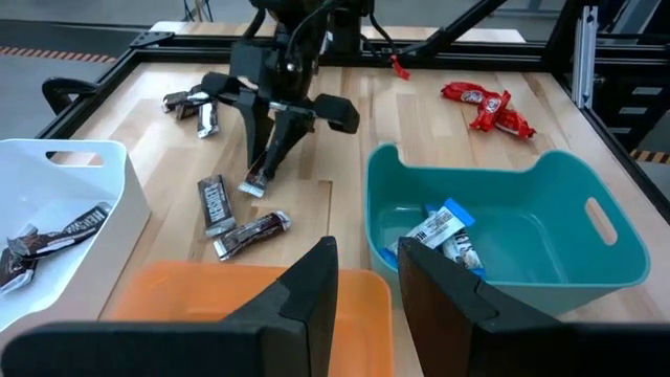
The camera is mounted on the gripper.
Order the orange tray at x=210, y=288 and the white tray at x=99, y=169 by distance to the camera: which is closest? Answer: orange tray
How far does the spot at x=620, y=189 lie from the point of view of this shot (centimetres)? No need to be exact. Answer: 39
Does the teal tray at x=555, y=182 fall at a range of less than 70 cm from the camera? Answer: yes
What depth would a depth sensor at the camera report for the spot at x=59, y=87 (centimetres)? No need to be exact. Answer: 49
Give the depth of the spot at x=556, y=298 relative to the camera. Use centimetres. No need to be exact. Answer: 24
